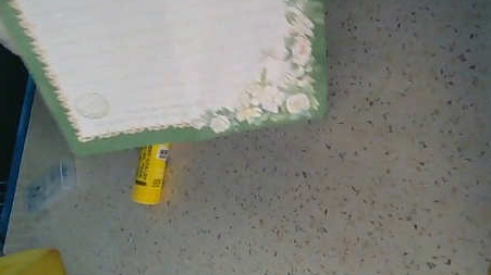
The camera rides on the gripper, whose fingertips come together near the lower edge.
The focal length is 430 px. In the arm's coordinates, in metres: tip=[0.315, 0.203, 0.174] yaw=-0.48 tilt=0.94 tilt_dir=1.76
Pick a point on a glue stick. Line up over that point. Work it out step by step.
Glue stick: pixel (148, 187)
Spot straight below the gripper: (486, 234)
Error right in the image ≈ -0.270 m
Error up in the image ≈ 0.033 m
Image right, in the arm's axes = (cos(yaw), sin(yaw)) = (cos(-0.48), sin(-0.48)) = (0.887, -0.462)
Image up, in the arm's axes = (-sin(yaw), cos(yaw)) = (0.462, 0.887)
Move = error right × image right + error up × image up = -0.270 × (0.887, -0.462) + 0.033 × (0.462, 0.887) = (-0.224, 0.154) m
Goal = tip + move = (0.315, 0.203) + (-0.224, 0.154) = (0.091, 0.357) m
Length of the move = √((-0.224)² + 0.154²) = 0.272 m
Lined up to begin with (within 0.02 m)? 0.272 ≥ 0.02, so no
